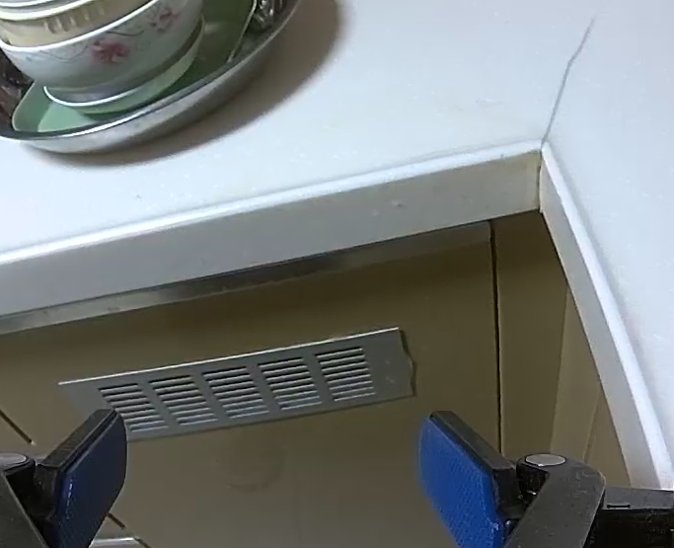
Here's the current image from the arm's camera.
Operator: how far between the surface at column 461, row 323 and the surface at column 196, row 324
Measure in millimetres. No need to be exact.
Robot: 159 millimetres
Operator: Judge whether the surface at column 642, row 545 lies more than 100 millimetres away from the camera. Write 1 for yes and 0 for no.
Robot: 0
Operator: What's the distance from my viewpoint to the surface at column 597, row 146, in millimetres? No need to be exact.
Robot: 314 millimetres
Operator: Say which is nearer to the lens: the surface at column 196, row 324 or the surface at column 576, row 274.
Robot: the surface at column 576, row 274
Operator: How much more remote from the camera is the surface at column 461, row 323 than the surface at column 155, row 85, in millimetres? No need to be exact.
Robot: 66 millimetres
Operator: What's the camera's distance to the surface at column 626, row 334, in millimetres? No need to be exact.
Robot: 251 millimetres
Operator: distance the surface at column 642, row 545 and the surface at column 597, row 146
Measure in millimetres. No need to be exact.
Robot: 260 millimetres
